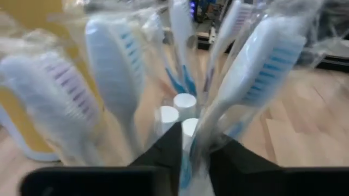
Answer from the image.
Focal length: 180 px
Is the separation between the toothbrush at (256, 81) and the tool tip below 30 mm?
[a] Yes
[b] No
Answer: b
